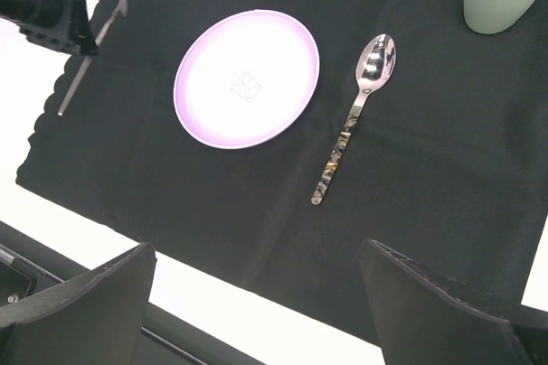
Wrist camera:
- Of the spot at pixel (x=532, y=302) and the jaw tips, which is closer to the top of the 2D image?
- The jaw tips.
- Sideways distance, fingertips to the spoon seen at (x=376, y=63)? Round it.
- 5 inches right.
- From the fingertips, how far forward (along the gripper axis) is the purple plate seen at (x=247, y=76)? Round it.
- 14 inches.
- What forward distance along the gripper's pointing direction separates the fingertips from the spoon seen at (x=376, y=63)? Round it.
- 12 inches.
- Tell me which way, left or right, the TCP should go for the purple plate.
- Left.
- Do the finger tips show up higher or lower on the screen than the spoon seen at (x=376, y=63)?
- Lower.
